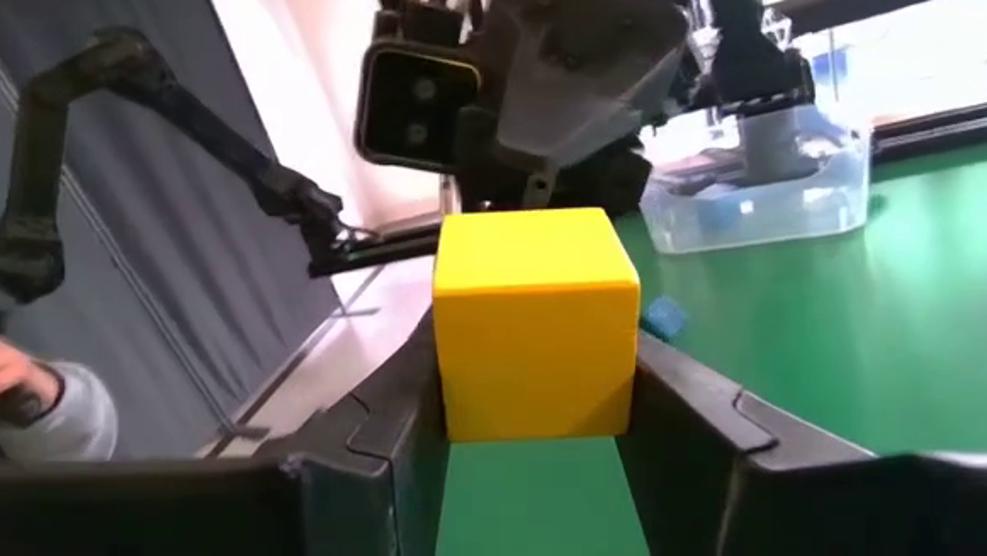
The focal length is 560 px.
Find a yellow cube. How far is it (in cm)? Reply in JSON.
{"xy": [534, 269], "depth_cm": 8.7}
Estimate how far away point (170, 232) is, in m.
2.143
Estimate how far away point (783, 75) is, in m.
0.526
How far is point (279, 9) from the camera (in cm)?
292.8
